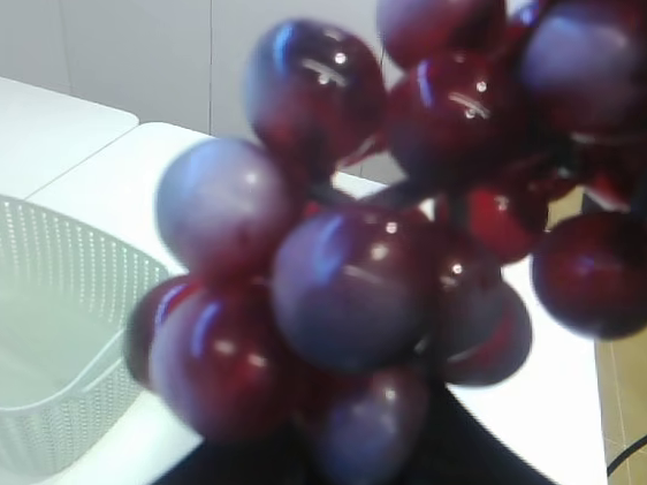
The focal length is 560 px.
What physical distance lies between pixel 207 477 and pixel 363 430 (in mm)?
20

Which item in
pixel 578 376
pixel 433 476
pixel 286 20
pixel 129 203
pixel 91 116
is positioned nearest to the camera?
pixel 433 476

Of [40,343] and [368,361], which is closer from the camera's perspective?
[368,361]

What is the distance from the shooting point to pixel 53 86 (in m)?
1.405

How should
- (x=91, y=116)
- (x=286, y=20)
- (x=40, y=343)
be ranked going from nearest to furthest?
(x=40, y=343) → (x=91, y=116) → (x=286, y=20)

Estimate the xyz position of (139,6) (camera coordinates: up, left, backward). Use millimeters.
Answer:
(530, 412, -1264)

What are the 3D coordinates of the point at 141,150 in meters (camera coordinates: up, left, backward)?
(0.116, 0.228, -0.711)

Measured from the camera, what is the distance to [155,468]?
0.396 meters

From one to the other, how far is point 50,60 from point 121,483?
4.115 feet

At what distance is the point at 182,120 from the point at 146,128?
27.05 inches

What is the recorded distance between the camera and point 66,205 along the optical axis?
0.605 m

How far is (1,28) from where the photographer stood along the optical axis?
3.931ft

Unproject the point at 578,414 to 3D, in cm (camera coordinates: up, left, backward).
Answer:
(-14.1, -21.1, -47.6)

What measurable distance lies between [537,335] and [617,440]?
0.946 metres

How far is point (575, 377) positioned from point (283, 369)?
49.9 centimetres

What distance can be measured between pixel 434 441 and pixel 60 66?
154.8 centimetres

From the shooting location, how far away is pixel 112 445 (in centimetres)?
40.4

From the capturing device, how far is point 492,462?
7.1 centimetres

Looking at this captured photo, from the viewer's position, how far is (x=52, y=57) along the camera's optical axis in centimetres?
136.3

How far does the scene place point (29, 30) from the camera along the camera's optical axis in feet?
4.173

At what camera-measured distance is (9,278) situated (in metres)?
0.494

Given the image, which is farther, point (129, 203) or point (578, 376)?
point (129, 203)
